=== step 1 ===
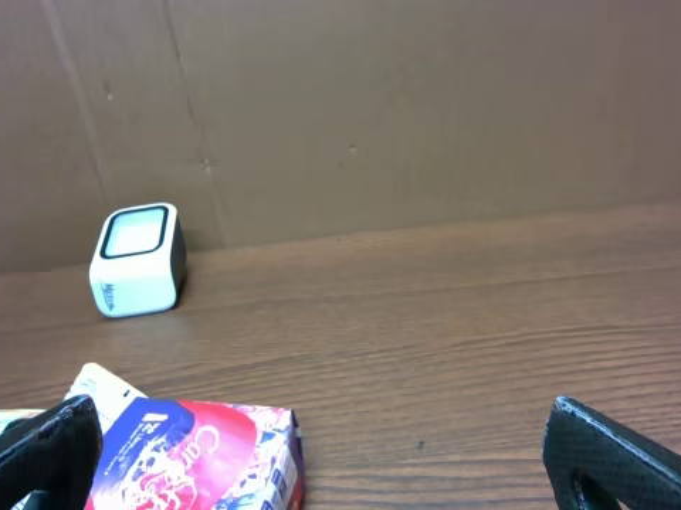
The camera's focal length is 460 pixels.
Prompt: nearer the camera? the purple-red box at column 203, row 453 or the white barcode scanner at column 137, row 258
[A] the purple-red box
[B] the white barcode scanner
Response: A

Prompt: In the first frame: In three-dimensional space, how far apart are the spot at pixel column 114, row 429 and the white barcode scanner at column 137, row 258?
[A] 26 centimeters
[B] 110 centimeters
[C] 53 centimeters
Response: A

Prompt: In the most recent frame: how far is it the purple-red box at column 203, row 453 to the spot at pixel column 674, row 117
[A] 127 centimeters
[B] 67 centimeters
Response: B

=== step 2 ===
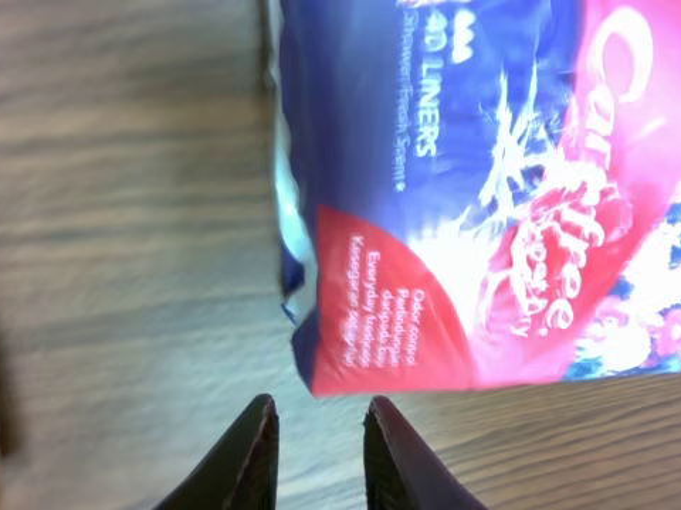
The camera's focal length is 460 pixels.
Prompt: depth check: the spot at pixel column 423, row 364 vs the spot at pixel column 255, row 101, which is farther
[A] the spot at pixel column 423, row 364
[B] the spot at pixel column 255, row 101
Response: B

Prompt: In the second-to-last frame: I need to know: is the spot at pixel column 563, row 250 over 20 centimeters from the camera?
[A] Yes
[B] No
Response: A

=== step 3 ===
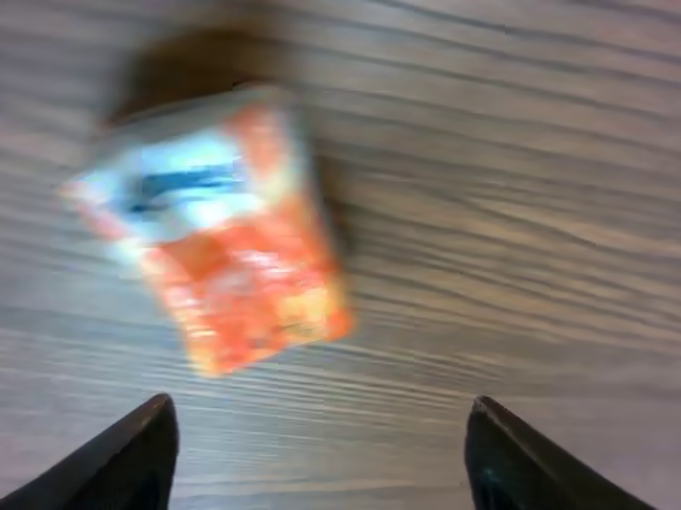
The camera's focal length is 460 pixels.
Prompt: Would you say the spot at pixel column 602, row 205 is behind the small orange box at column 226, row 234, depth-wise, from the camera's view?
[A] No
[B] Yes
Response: B

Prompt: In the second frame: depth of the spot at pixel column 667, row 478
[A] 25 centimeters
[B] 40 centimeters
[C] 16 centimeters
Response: A

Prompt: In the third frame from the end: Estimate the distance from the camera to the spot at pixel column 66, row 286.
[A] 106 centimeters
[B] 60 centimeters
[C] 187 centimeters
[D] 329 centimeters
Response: B

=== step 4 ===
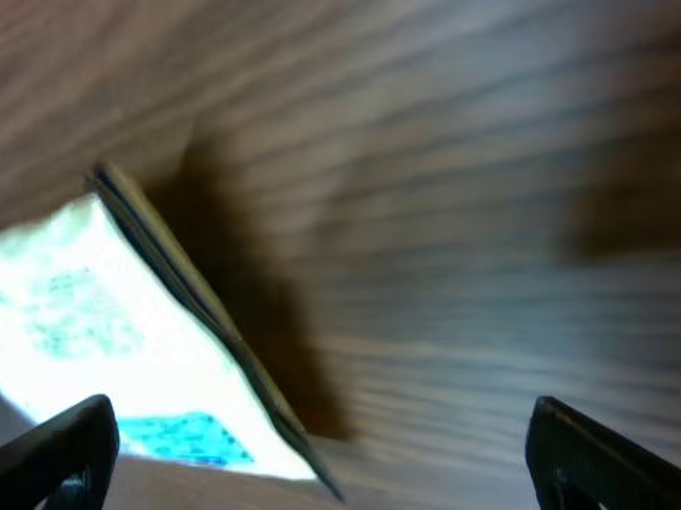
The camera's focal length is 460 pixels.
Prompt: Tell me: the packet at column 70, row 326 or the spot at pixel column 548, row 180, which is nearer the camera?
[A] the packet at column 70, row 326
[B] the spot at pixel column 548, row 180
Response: B

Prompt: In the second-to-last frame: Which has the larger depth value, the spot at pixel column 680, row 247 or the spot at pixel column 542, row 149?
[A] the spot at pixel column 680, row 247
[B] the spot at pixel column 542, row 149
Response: A

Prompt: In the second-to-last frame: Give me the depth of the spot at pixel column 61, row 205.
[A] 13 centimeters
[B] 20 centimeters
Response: A

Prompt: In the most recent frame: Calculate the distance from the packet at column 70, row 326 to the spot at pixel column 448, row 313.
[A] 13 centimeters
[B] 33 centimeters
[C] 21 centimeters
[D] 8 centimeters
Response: A

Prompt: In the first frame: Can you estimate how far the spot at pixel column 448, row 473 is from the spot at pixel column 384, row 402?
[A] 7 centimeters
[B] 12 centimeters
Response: A

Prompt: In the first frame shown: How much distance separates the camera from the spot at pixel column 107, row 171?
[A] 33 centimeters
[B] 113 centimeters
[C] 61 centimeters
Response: C

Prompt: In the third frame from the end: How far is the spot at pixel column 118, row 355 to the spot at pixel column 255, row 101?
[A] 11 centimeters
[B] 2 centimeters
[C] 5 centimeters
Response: A

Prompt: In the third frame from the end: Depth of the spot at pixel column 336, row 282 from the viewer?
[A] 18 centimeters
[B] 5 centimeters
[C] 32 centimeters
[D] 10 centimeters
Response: D

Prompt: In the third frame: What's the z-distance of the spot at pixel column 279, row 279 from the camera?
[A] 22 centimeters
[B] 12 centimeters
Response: B

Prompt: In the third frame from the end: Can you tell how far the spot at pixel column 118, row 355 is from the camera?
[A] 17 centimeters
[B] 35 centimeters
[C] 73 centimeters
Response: A

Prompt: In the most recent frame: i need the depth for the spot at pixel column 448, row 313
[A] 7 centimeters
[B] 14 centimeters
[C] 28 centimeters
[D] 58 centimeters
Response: B

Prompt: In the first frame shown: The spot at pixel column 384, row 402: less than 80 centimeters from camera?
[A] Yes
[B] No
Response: A

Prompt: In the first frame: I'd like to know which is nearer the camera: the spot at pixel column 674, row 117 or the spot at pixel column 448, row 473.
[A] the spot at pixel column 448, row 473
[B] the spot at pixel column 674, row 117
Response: A

